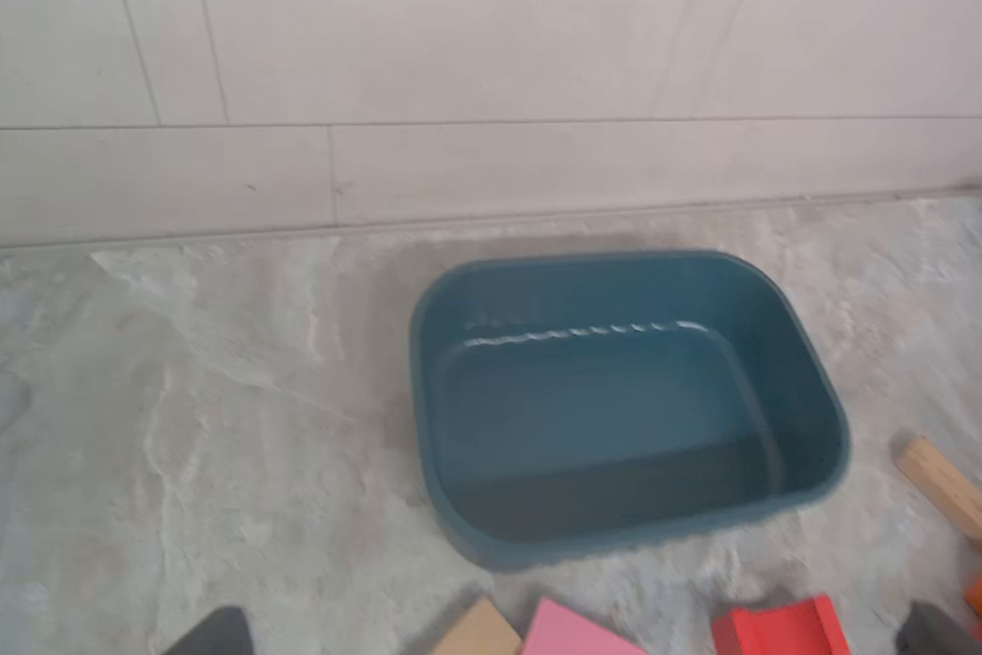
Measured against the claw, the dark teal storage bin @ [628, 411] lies right.
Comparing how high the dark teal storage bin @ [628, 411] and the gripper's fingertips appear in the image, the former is higher.
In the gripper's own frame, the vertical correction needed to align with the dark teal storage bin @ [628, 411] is 199 mm down.
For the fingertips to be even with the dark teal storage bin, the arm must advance 268 mm.
